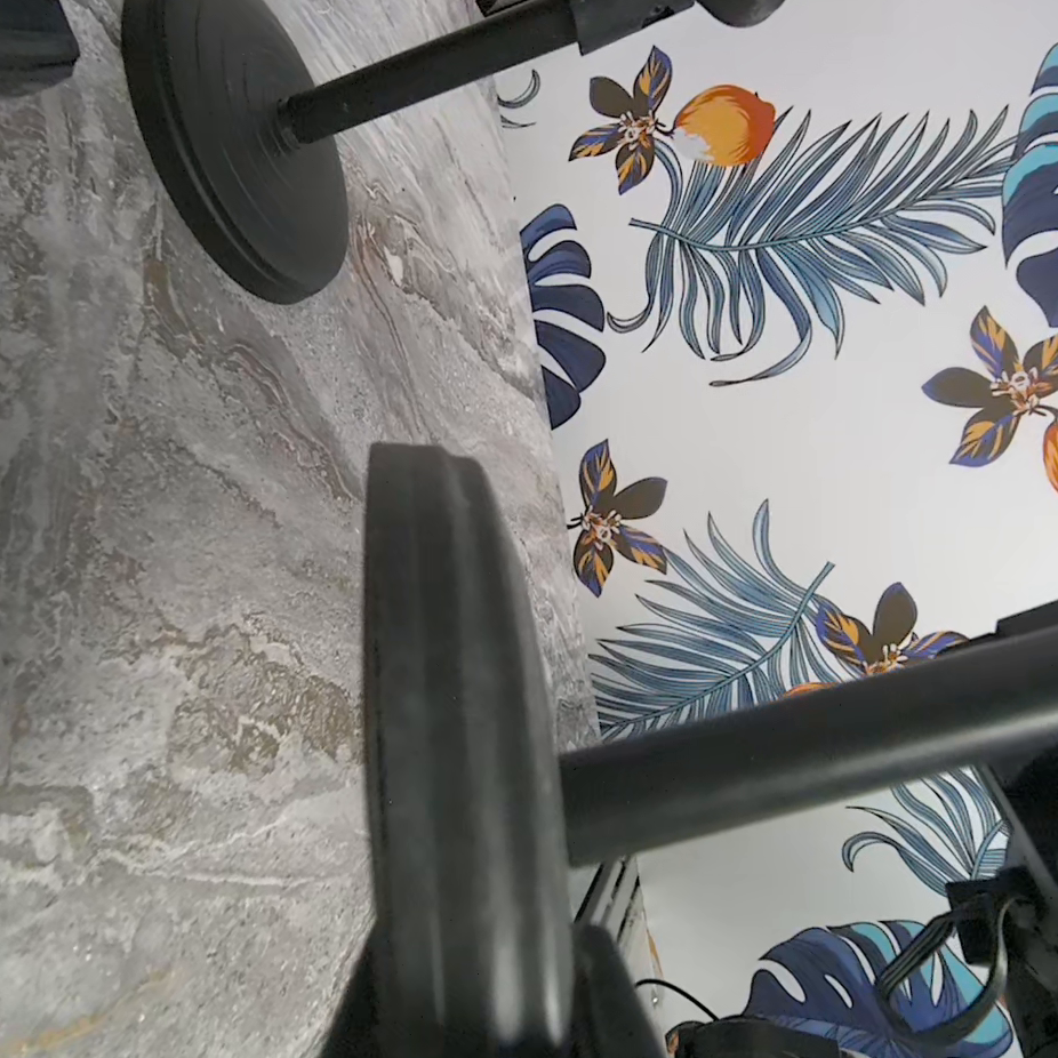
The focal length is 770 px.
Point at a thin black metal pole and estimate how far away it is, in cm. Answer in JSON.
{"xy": [535, 26], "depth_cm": 26.1}
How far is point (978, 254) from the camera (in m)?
0.628
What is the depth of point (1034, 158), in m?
0.616
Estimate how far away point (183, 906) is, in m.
0.208
